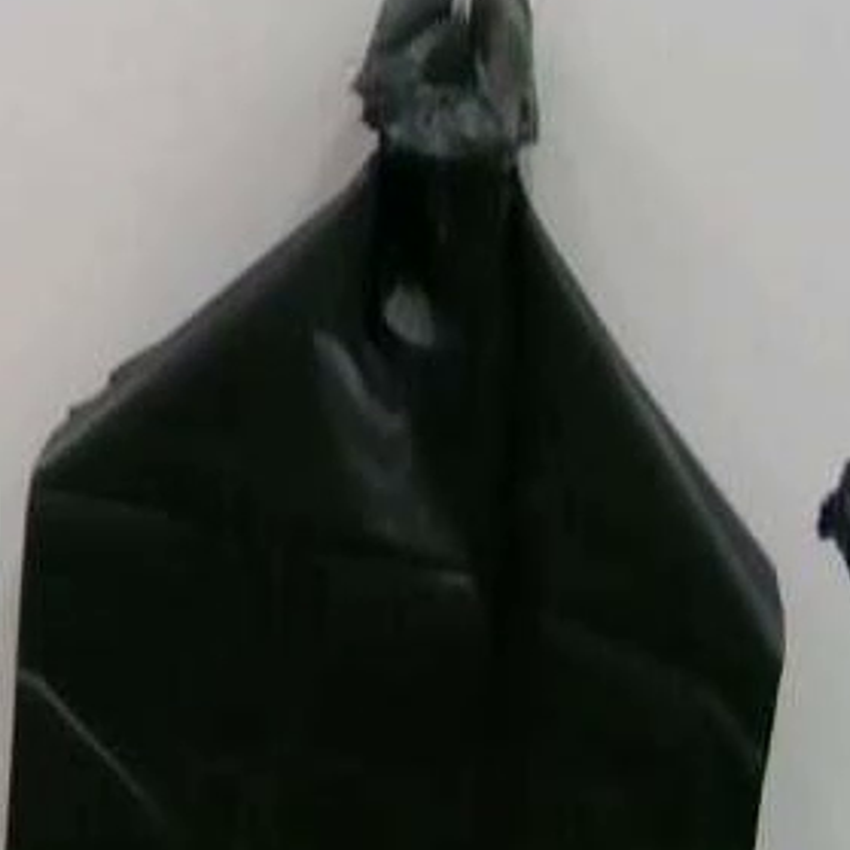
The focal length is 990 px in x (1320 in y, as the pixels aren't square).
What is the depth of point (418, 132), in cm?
36.8
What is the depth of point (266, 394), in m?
0.396
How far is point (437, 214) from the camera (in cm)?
38.0
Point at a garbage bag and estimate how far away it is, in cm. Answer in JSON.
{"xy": [397, 659], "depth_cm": 39.4}
